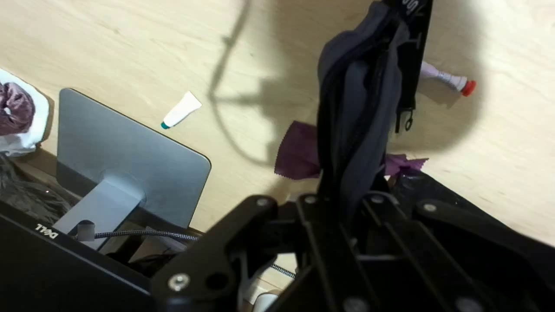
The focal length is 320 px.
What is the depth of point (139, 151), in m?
0.484
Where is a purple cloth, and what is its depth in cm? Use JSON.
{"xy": [16, 101], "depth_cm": 47.9}
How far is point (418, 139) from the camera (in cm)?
38.2
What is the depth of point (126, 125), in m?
0.466
